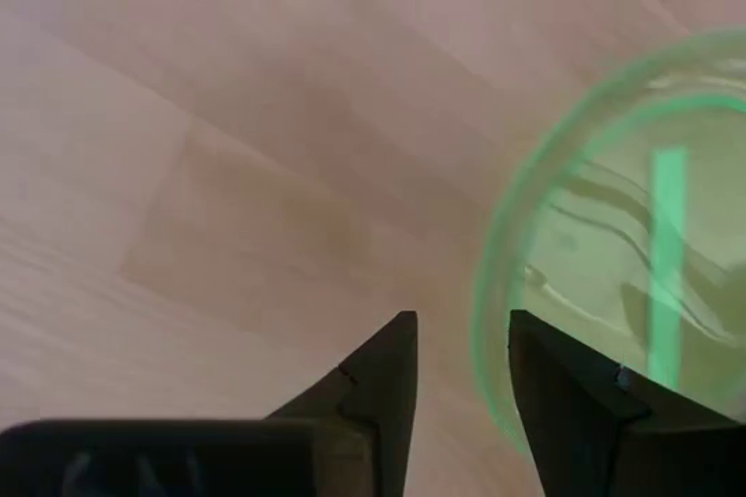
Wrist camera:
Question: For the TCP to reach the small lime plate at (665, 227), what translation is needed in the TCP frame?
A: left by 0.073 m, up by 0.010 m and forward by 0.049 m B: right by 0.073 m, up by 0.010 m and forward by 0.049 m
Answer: B

